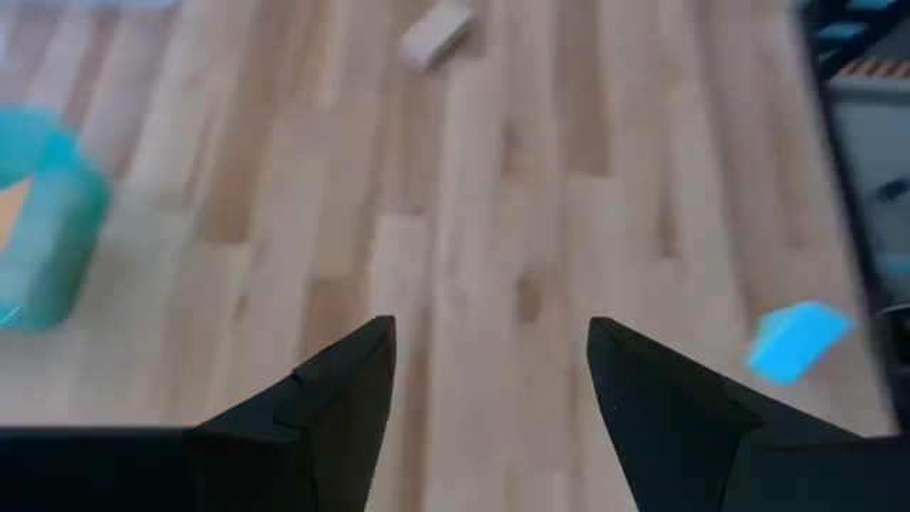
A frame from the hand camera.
### The length of the teal block at pixel (799, 342) is what?
1) 6.3 centimeters
2) 12.2 centimeters
1

### What distance separates the light wood block at pixel (435, 34) from the camera?
1) 36.7 centimeters
2) 10.0 centimeters
3) 5.2 centimeters
4) 19.1 centimeters
1

